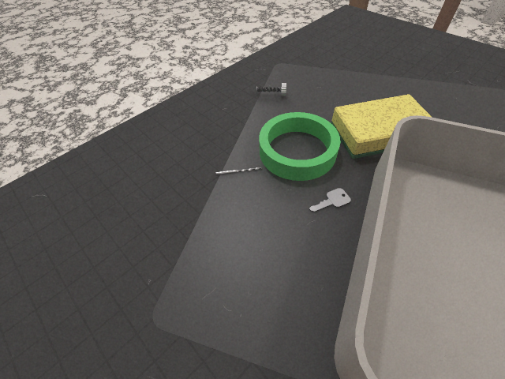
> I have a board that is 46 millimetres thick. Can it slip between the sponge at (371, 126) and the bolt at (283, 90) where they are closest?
Yes
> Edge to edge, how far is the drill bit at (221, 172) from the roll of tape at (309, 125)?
5 millimetres
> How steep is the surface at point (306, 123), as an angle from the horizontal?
90°
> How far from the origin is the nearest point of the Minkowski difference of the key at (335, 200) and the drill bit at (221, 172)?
77 millimetres
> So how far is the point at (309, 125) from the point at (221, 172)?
133 millimetres
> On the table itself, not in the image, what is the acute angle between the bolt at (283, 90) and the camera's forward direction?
82°
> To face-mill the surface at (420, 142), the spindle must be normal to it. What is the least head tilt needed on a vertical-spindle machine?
90°
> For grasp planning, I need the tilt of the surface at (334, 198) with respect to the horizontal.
1°
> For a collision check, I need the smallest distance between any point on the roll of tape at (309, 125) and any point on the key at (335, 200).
25 millimetres
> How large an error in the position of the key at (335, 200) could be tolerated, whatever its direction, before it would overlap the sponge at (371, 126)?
53 millimetres
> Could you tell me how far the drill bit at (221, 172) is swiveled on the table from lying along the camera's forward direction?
86°
